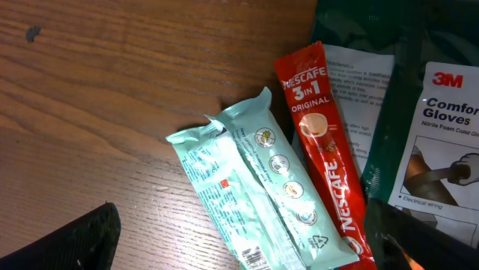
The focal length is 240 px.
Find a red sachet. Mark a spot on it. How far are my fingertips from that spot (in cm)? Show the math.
Where the fingertips would meet: at (236, 223), depth ≈ 9.5 cm
Red sachet: at (301, 70), depth ≈ 15.7 cm
Ahead = object depth − fingertip depth = 15.7 − 9.5 = 6.2 cm
Right of the fingertips ≈ 4.2 cm
Down from the fingertips ≈ -7.6 cm
Distance = √(ahead² + right² + down²) = √(6.2² + 4.2² + (-7.6)²) = 10.7 cm
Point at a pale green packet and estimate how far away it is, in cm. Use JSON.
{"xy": [232, 193], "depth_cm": 16.6}
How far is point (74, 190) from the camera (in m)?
0.210
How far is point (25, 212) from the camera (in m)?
0.219
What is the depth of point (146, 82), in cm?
19.1
